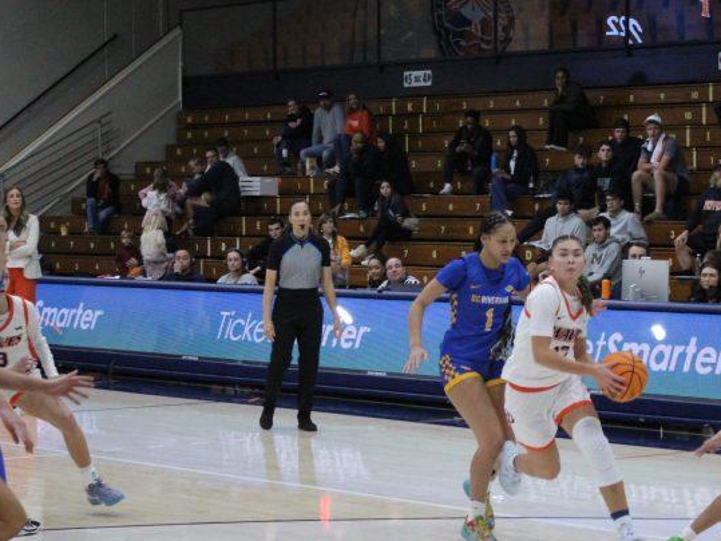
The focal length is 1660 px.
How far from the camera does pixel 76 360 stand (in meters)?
20.3

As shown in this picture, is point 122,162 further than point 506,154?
Yes

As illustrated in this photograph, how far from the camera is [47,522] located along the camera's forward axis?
32.5 feet

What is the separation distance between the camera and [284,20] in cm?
2636

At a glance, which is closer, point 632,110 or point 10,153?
point 632,110

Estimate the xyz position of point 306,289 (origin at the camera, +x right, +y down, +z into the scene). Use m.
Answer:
(-0.46, 0.17, 14.41)

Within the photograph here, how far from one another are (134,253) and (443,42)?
536 centimetres

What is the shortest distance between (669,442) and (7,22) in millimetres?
18660

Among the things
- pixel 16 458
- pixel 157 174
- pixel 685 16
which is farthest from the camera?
pixel 157 174

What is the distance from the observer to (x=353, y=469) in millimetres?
12153

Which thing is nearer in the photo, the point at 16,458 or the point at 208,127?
the point at 16,458

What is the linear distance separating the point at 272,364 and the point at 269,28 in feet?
42.0

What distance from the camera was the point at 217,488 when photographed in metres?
11.3

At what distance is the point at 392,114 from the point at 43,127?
7.74m

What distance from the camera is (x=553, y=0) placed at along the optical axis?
22.5 meters

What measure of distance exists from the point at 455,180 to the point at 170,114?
813 centimetres

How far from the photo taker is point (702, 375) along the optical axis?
14142 mm

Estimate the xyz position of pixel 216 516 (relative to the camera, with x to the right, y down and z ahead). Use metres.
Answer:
(-0.88, 1.50, 10.12)

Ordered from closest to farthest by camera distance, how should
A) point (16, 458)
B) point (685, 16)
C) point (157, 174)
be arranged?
point (16, 458) → point (685, 16) → point (157, 174)

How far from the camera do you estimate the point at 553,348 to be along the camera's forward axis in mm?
8614

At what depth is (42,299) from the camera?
20.9 m

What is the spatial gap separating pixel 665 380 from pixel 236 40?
14.7 meters

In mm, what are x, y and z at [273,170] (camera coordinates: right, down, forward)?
(-1321, -1519, 25502)
